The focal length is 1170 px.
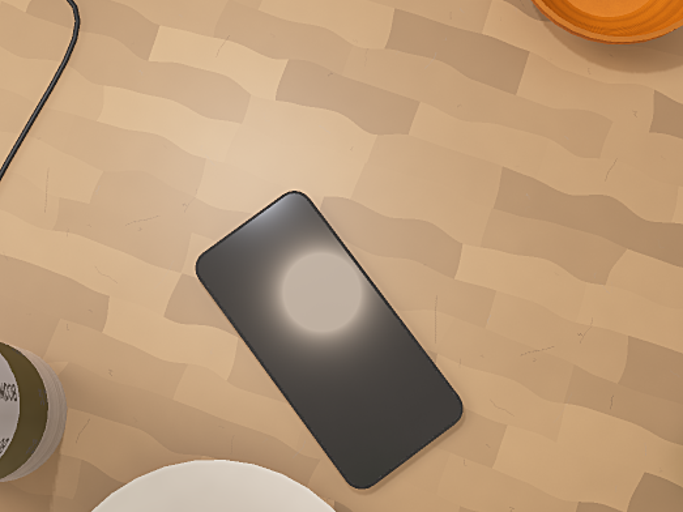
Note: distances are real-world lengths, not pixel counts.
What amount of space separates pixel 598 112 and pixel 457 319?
0.473ft

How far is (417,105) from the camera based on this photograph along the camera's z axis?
0.676 metres

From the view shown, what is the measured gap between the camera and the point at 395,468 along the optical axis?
0.636m

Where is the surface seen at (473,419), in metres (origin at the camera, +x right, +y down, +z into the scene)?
(0.073, 0.090, 0.646)

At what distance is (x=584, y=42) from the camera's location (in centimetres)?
68.0

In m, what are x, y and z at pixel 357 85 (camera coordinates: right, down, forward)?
(0.009, -0.098, 0.678)

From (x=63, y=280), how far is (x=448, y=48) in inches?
10.15

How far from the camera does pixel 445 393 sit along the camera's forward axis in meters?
0.641

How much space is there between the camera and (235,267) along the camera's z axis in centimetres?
65.4

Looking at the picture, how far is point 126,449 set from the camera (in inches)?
25.47

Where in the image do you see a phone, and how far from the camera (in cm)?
[329, 340], 64.6 cm

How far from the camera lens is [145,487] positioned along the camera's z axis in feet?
2.041

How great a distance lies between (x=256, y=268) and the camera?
2.145 feet
